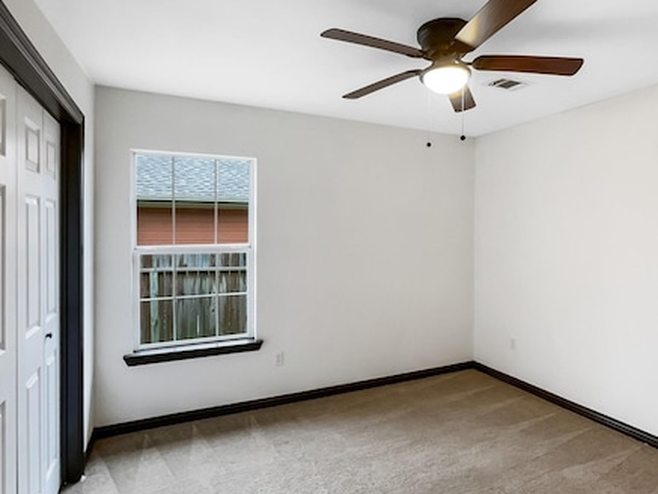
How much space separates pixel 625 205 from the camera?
3.13 m

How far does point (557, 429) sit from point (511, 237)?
1.77 meters

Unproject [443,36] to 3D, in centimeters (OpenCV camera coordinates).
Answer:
(55, -100, 213)

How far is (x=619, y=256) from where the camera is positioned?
125 inches

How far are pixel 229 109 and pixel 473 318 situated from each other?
10.3 ft

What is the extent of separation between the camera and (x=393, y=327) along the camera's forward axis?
432 cm

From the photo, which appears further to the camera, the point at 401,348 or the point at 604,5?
the point at 401,348

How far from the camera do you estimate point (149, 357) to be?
3.47 m

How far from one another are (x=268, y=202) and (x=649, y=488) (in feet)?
10.6

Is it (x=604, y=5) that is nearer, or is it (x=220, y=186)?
(x=604, y=5)

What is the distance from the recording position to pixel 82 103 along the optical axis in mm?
2909

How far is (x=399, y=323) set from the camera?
4351mm

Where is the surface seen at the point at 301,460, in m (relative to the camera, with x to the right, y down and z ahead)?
(-0.17, 1.39, 2.96)

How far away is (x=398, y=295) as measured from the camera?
4334 mm

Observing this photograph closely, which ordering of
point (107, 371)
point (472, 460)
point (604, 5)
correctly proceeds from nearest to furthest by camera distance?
1. point (604, 5)
2. point (472, 460)
3. point (107, 371)

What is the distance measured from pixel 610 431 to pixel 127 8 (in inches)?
158

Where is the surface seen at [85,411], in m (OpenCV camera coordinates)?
(-1.50, 1.03, 2.98)

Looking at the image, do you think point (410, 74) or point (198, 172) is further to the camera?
point (198, 172)

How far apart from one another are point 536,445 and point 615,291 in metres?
1.29

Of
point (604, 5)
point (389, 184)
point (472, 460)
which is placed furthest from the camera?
point (389, 184)

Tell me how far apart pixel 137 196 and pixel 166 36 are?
1429 millimetres

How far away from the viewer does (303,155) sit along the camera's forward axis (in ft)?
12.9

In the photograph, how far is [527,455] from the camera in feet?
9.40
